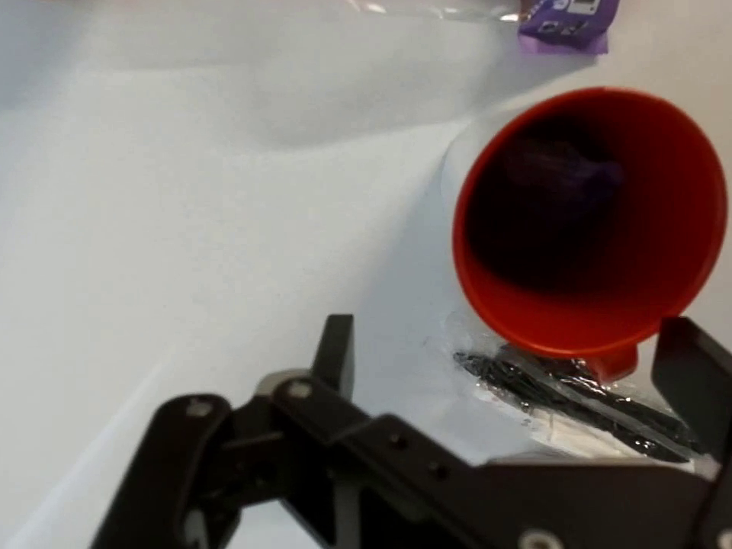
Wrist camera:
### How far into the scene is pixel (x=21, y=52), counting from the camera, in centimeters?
26.4 centimeters

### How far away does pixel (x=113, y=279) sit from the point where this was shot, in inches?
11.4 inches

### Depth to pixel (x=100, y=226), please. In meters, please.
0.283 meters

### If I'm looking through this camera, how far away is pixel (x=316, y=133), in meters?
0.269 meters

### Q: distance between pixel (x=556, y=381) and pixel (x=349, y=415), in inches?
8.6 inches

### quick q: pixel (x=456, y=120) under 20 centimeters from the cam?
no

